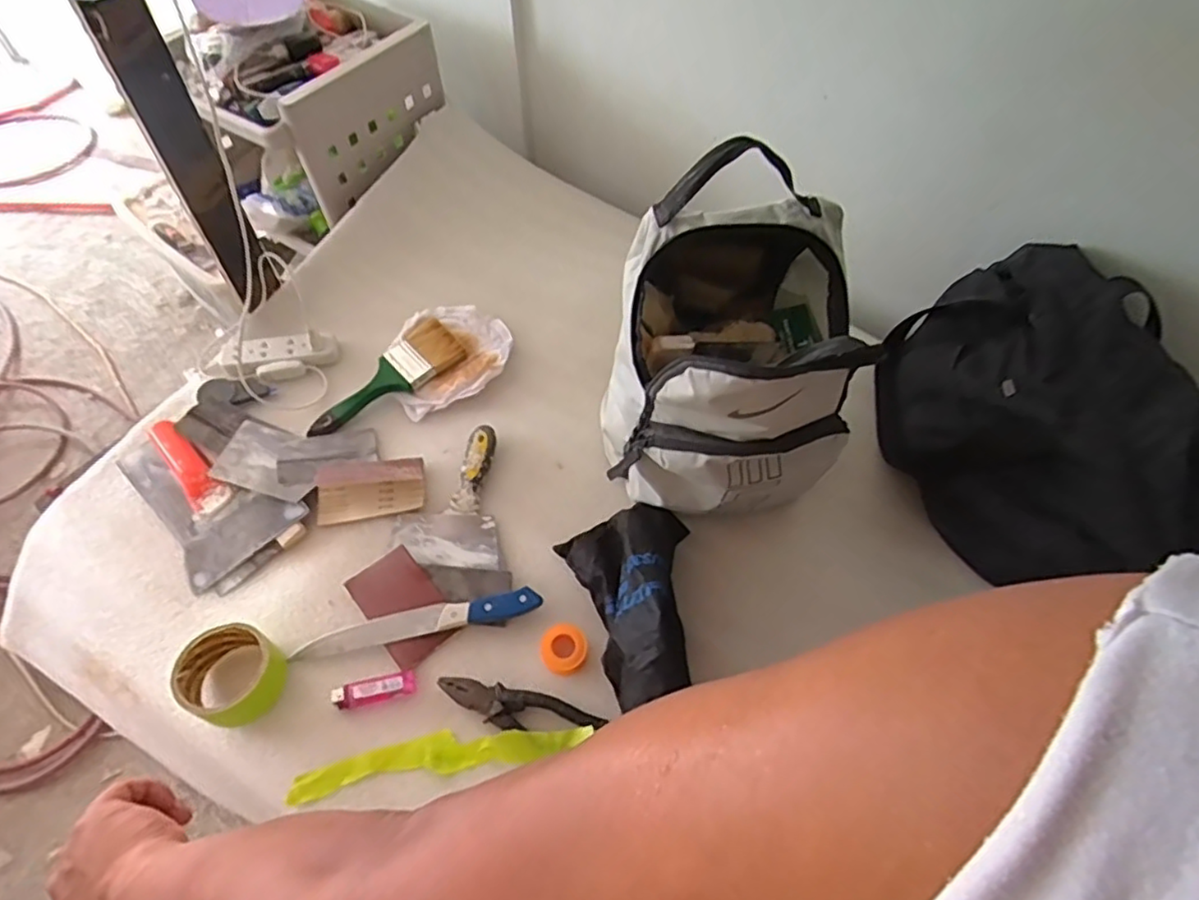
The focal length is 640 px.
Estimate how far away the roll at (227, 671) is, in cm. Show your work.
Endpoints: (170, 675), (288, 675)
Real size ≈ 11.7 cm
Apparent size = 288 − 170 = 118 px
Depth = focal length × real size / apparent size = 640 × 11.7 / 118 = 63.5 cm
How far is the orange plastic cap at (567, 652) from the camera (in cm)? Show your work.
Endpoints: (563, 623), (563, 675)
Real size ≈ 5.4 cm
Apparent size = 675 − 623 = 52 px
Depth = focal length × real size / apparent size = 640 × 5.4 / 52 = 66.5 cm
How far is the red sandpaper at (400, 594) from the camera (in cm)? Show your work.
Endpoints: (373, 562), (434, 651)
Real size ≈ 11.7 cm
Apparent size = √((434 − 373)² + (651 − 562)²) = 108 px
Depth = focal length × real size / apparent size = 640 × 11.7 / 108 = 69.3 cm
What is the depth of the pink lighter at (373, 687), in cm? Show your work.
Endpoints: (330, 700), (416, 681)
Real size ≈ 8.8 cm
Apparent size = √((416 − 330)² + (700 − 681)²) = 88 px
Depth = focal length × real size / apparent size = 640 × 8.8 / 88 = 64.0 cm
